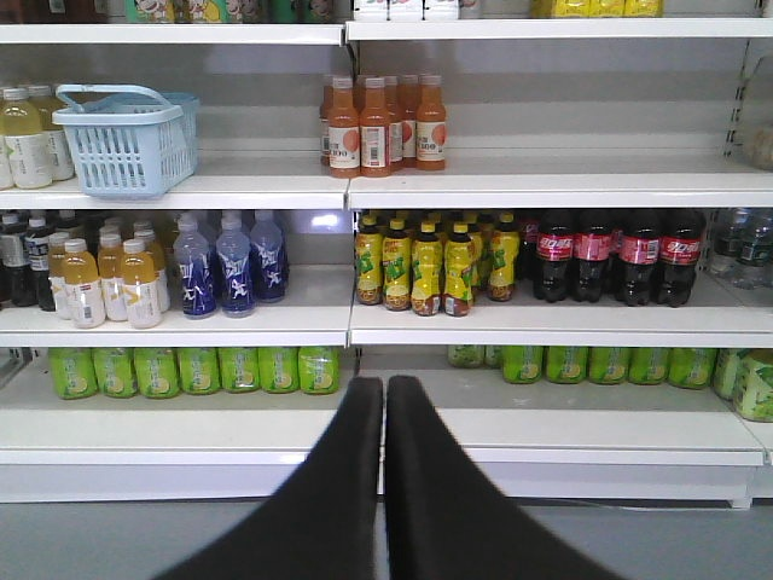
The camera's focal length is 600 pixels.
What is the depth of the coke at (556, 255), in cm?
112.9
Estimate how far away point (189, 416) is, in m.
1.280
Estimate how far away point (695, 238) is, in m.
1.294
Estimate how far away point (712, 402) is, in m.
1.434
